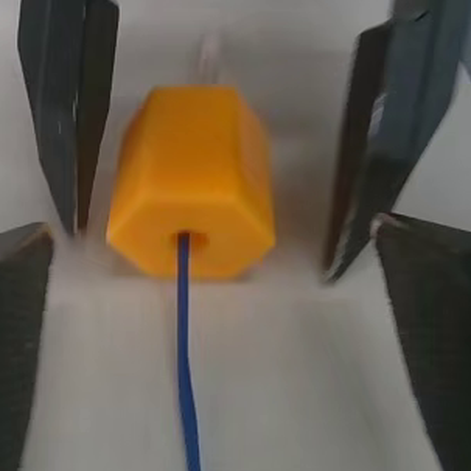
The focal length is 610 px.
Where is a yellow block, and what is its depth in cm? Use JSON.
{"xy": [191, 202], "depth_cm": 10.7}
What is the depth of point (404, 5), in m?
0.116
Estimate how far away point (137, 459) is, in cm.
10.6
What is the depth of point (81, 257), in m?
0.130
